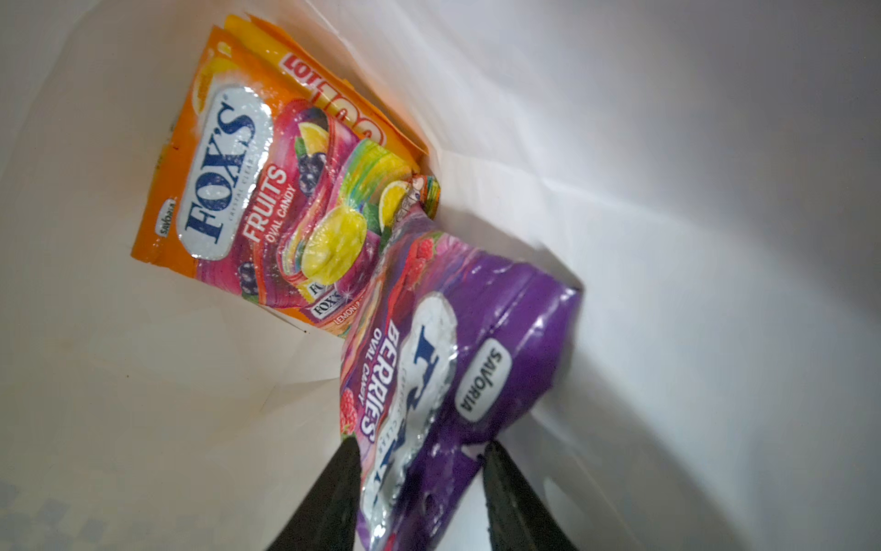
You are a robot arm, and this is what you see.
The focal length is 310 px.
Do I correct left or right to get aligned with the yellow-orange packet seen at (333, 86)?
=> Left.
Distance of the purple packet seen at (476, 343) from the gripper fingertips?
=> 1.6 in.
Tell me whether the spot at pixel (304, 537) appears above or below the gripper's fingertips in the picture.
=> Below.
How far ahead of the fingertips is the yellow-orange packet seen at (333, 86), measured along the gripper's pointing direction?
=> 5.1 in.
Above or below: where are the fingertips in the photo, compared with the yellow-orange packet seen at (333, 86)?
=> Below.
